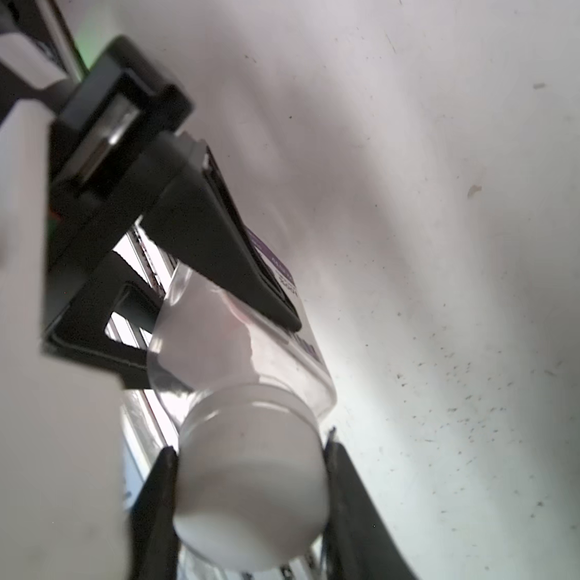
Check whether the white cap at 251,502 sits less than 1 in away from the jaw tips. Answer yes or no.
Yes
